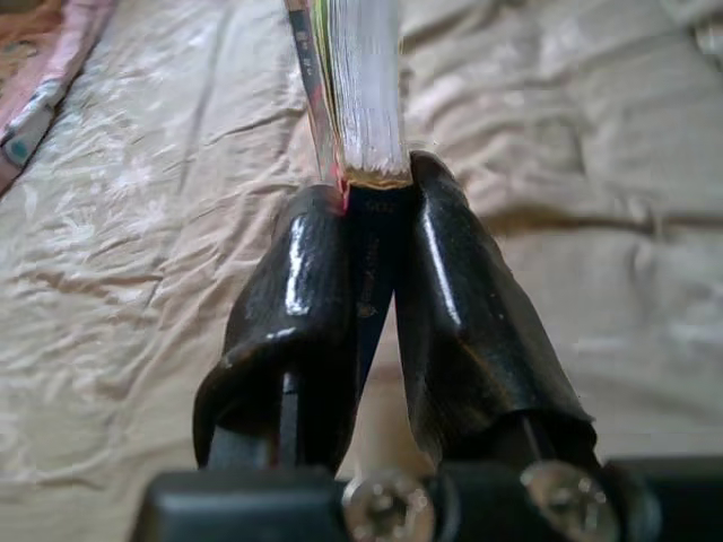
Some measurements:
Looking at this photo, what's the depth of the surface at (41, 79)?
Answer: 87.2 centimeters.
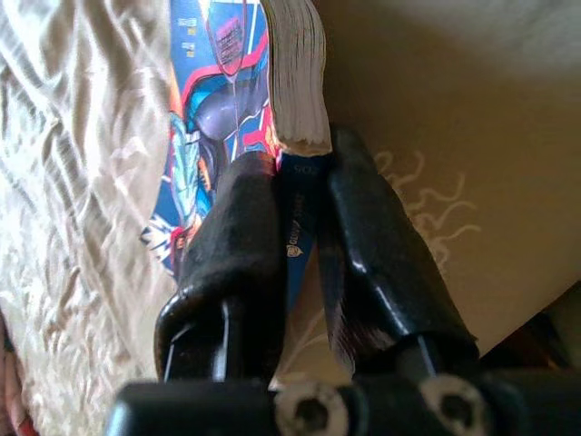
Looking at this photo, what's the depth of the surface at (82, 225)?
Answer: 37.8 centimeters.
